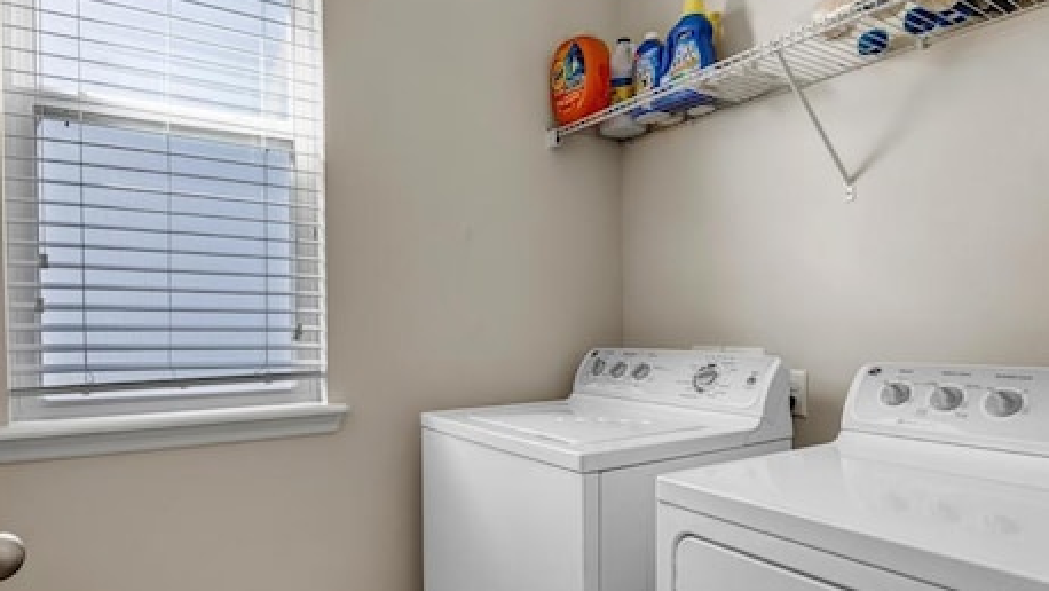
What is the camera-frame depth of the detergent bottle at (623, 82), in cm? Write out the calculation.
Edge pixels: (630, 38), (614, 139)
True size across the view ≈ 30.7 cm
Apparent size = √((630 - 614)² + (139 - 38)²) = 102 px
Focal length ≈ 680 px
Depth = focal length × true size / apparent size = 680 × 30.7 / 102 = 204.7 cm
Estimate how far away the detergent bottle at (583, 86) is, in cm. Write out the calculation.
Edge pixels: (578, 34), (578, 121)
True size across the view ≈ 25.7 cm
Apparent size = 121 - 34 = 87 px
Depth = focal length × true size / apparent size = 680 × 25.7 / 87 = 200.9 cm
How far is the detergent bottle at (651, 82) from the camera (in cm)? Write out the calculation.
Edge pixels: (646, 32), (655, 125)
True size across the view ≈ 26.5 cm
Apparent size = √((655 - 646)² + (125 - 32)²) = 93 px
Depth = focal length × true size / apparent size = 680 × 26.5 / 93 = 193.8 cm
